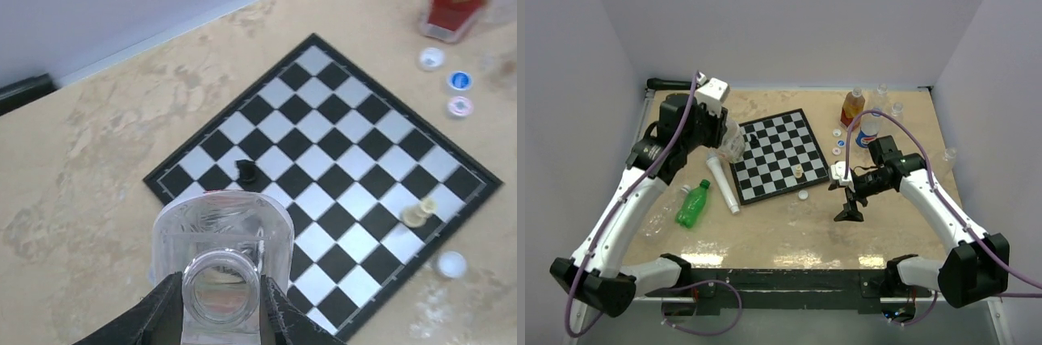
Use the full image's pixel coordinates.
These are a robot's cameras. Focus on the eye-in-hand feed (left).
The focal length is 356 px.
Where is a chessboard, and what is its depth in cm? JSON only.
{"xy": [343, 173], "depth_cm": 43.9}
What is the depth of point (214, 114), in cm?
50.1
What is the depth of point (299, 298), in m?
0.41
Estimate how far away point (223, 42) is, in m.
0.53
